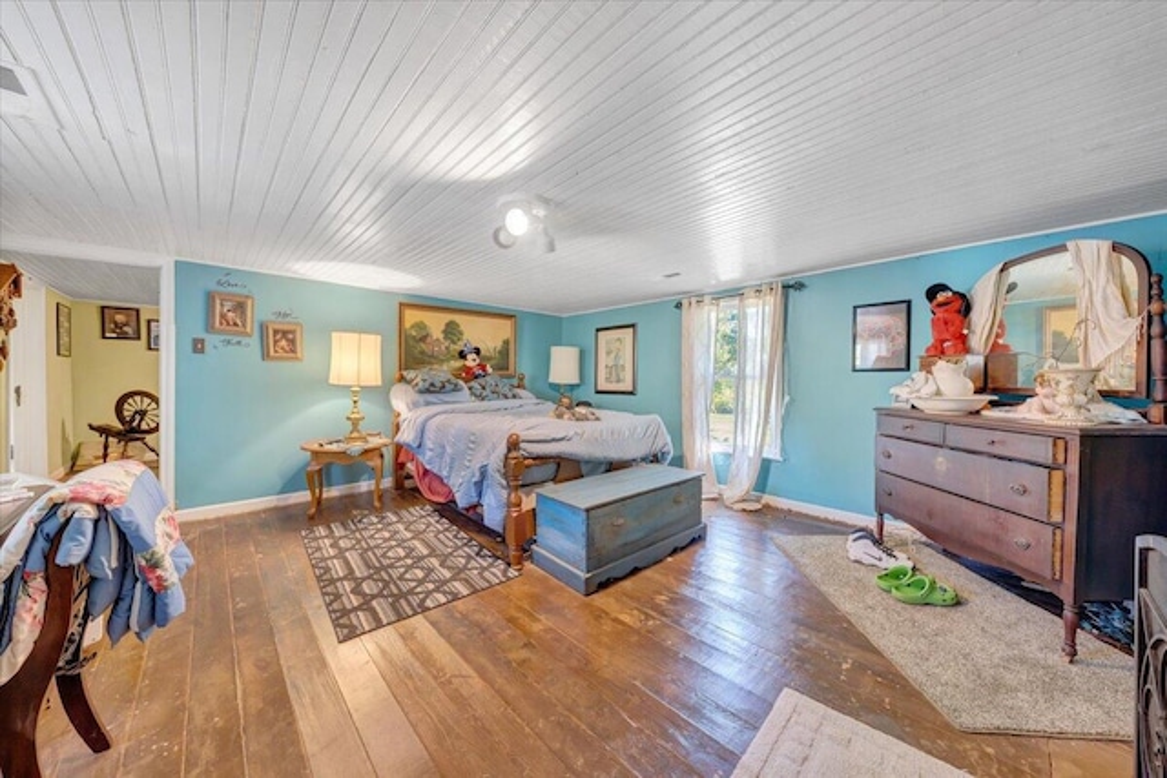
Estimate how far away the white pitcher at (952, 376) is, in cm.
241.2
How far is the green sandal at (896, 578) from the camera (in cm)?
233.4
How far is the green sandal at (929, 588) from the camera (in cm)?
216.0
